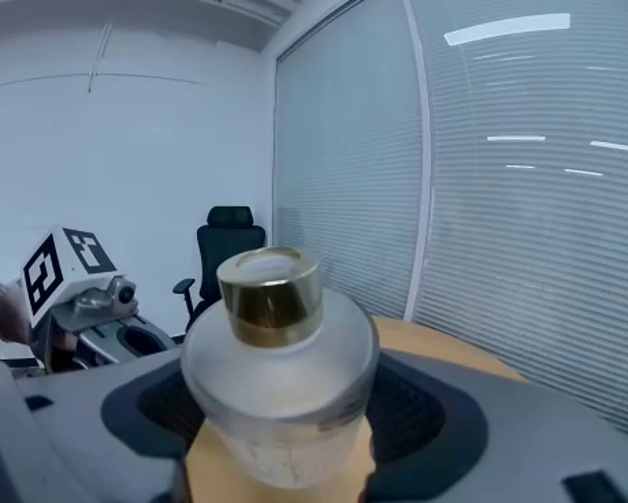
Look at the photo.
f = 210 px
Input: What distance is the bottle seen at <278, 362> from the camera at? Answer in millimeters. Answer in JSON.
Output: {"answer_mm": 59}
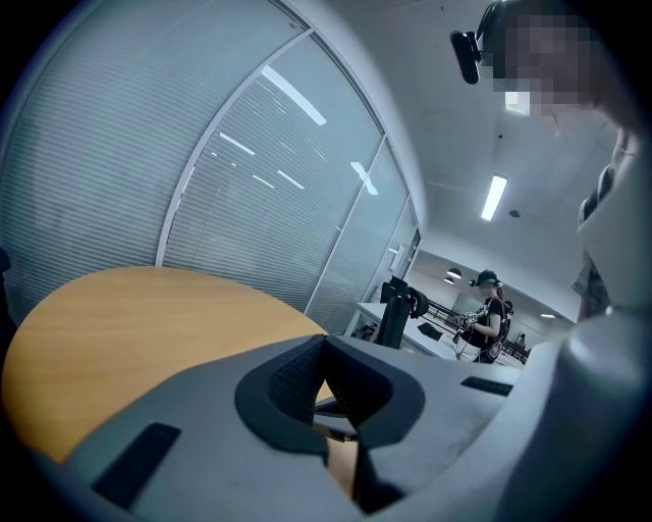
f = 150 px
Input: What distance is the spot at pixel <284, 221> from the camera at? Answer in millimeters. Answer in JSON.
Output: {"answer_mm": 910}
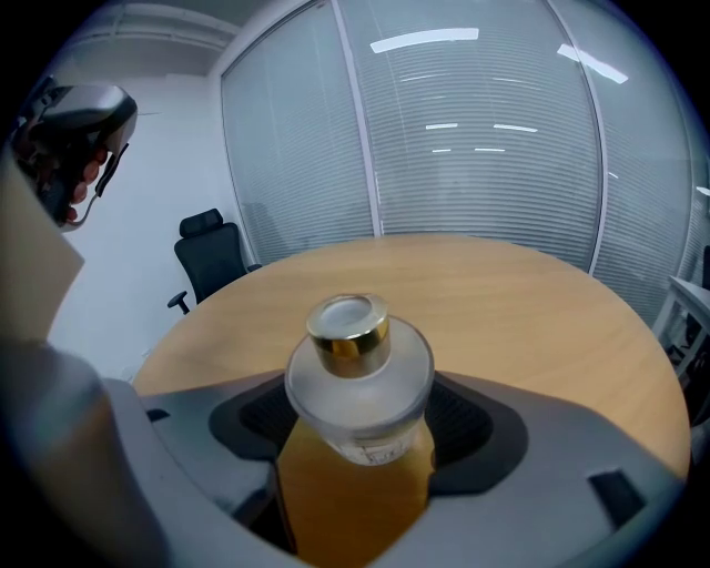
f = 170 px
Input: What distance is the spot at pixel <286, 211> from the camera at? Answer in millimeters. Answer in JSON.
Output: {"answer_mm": 945}
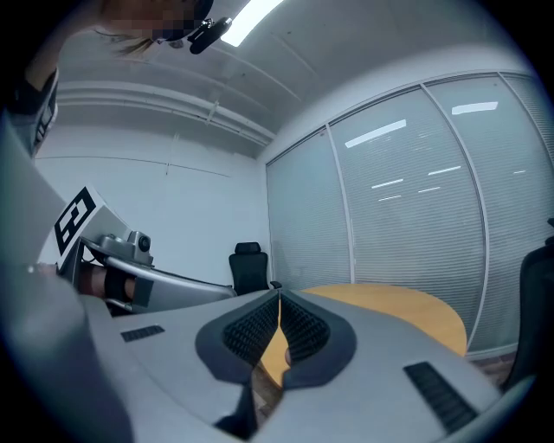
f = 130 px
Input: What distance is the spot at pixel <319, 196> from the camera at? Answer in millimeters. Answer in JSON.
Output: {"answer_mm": 1300}
